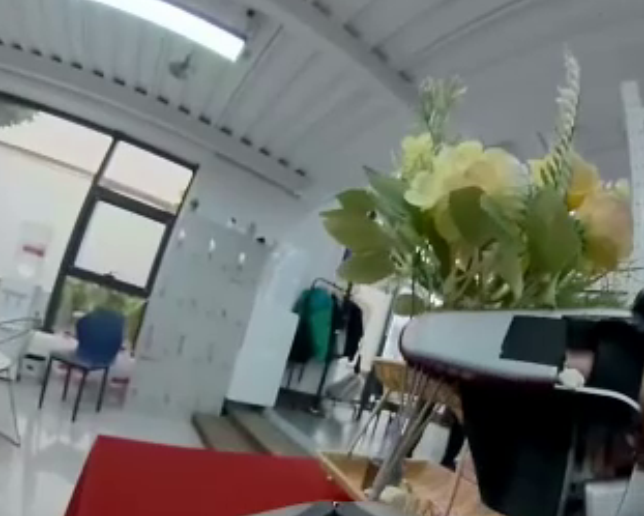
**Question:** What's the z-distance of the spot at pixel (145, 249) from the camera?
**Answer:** 3.19 metres

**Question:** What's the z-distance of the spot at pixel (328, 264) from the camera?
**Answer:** 3.95 metres

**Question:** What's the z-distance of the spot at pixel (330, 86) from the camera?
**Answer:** 2.47 metres

